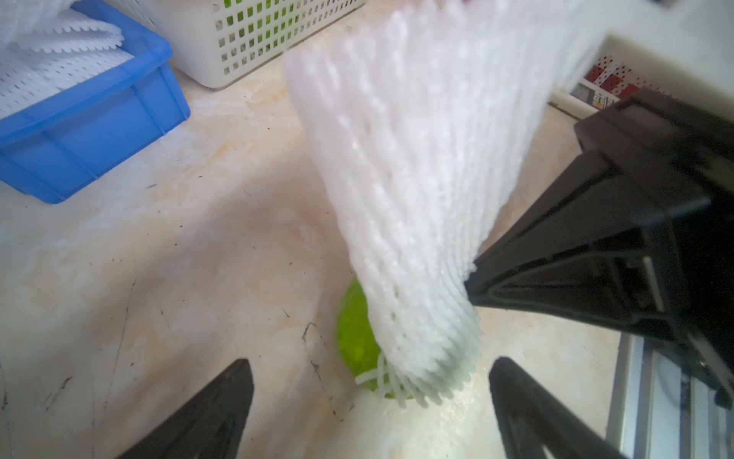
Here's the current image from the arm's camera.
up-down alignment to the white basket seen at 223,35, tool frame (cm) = 12.3 up
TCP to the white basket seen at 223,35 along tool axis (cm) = 19.1
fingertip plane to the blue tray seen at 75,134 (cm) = 11.3
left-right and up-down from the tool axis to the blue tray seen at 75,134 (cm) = 19.3 left, 6.2 up
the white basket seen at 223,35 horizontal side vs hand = left
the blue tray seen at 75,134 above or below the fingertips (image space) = above
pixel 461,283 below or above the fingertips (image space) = above
